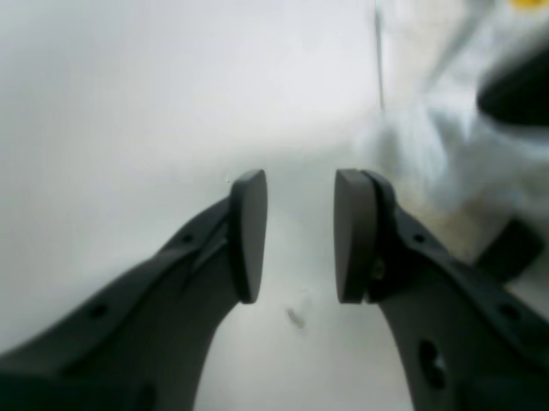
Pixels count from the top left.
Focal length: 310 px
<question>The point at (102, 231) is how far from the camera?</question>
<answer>22.9 centimetres.</answer>
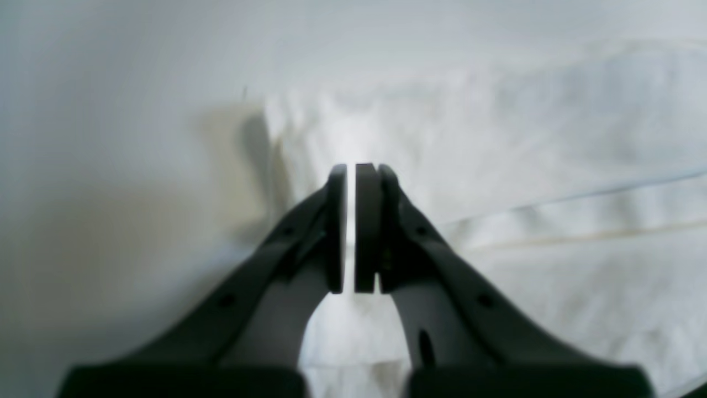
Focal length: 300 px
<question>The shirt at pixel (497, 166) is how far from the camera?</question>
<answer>15.8 centimetres.</answer>
